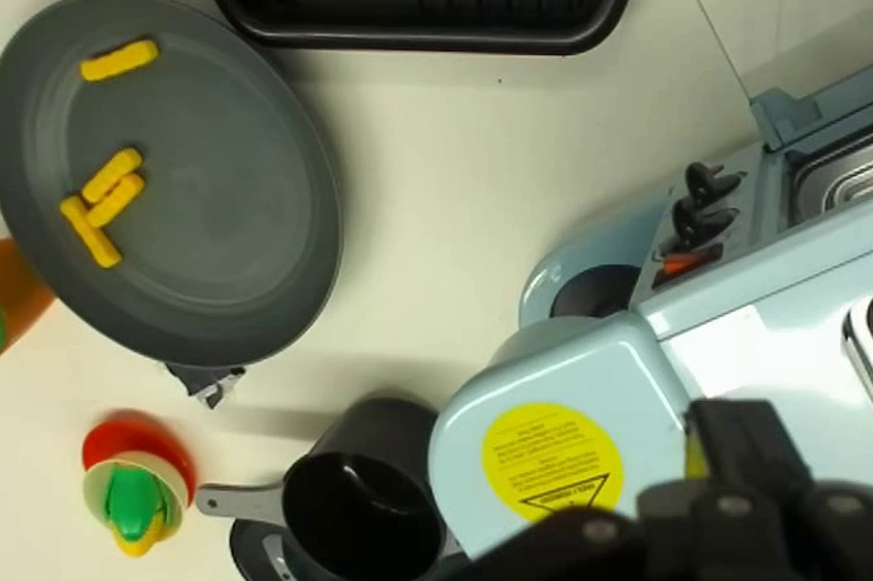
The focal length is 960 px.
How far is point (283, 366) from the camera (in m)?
0.70
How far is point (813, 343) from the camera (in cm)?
37.7
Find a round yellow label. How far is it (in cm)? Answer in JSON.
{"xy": [548, 451], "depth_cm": 42.2}
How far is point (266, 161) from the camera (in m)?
0.62
